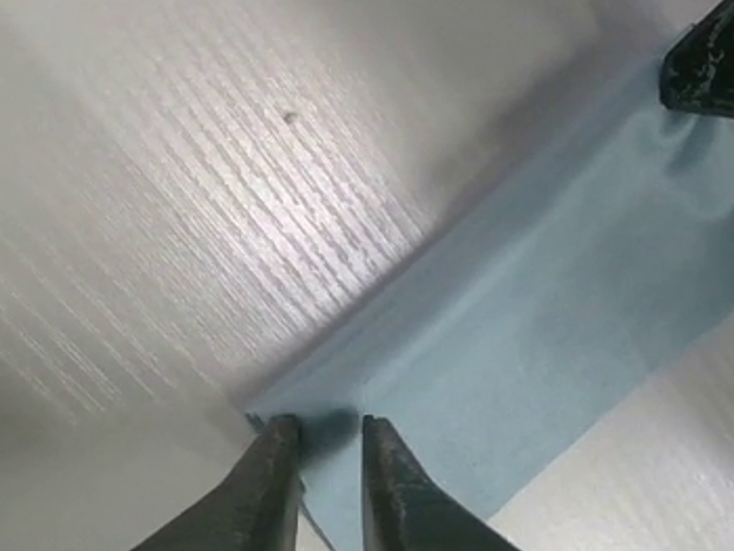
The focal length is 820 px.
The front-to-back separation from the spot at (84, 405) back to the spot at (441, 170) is 28 millimeters.
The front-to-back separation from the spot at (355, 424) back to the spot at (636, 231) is 32 millimeters.
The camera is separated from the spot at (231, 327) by 158 millimeters.
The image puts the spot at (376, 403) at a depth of 167 millimeters.
